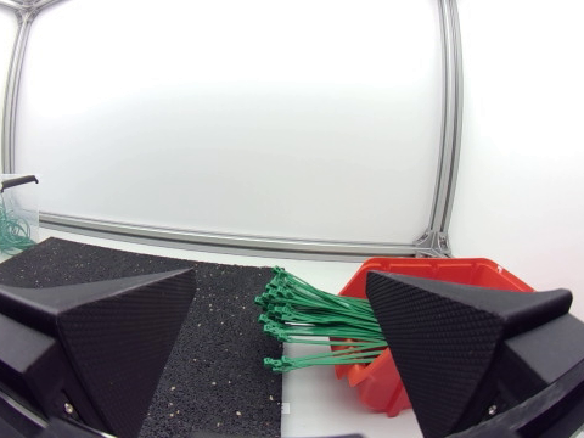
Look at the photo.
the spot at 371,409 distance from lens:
9in.
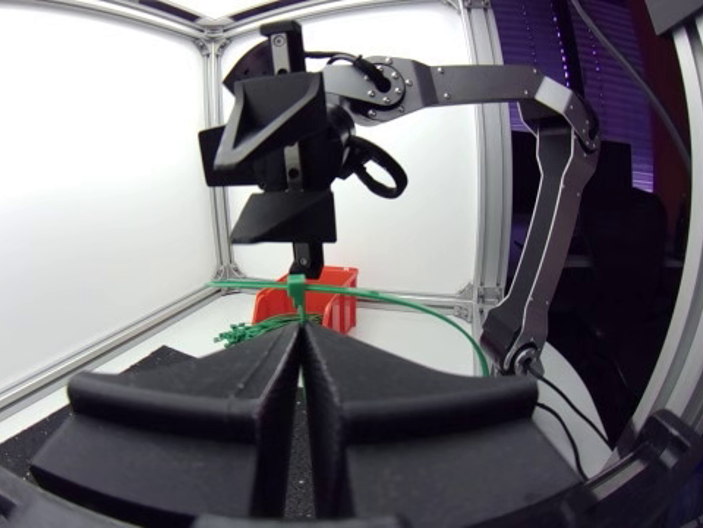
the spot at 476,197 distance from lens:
28in.
